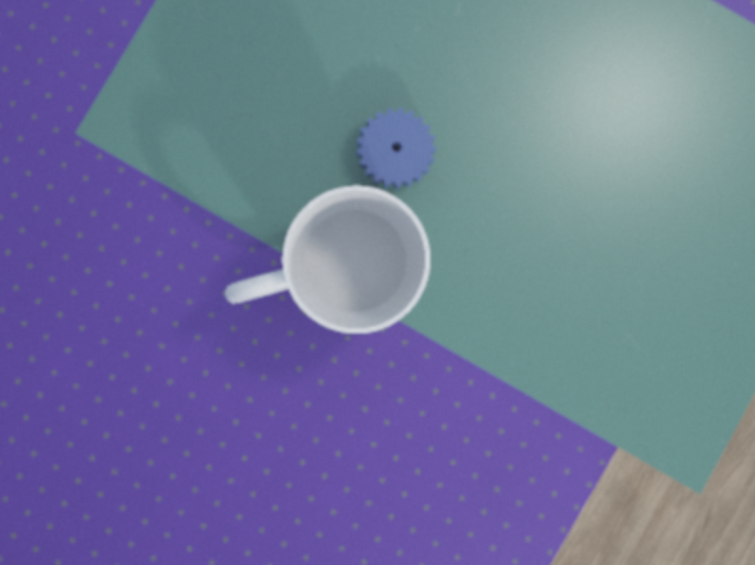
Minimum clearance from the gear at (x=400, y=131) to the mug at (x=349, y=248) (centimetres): 1.3
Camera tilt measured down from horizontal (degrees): 88
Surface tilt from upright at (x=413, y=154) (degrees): 90
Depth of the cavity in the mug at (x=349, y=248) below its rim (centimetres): 6.9
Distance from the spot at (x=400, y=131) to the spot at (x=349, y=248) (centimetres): 7.3
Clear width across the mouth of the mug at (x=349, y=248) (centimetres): 6.9
